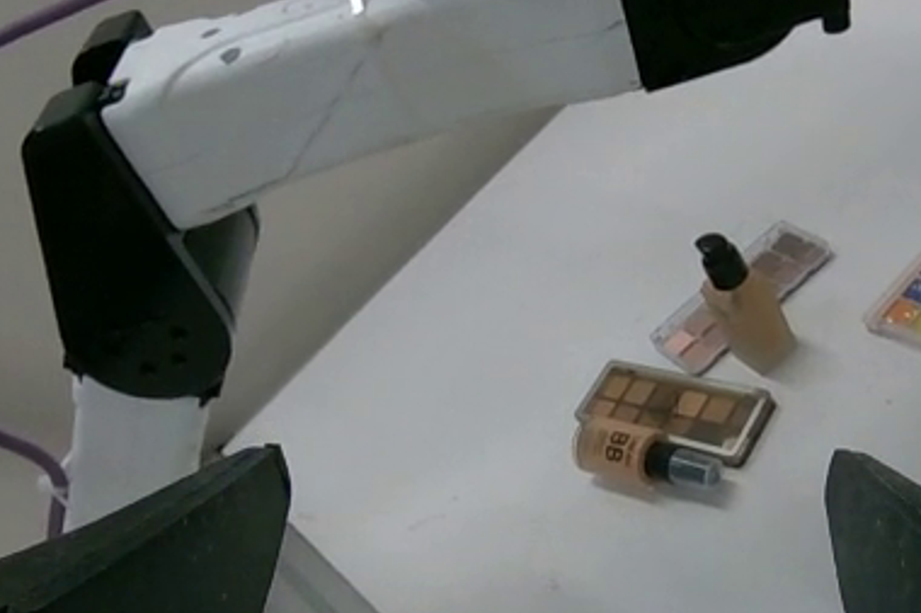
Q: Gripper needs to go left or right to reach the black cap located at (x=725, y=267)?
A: right
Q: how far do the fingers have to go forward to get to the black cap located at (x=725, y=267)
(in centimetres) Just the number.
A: 31.7
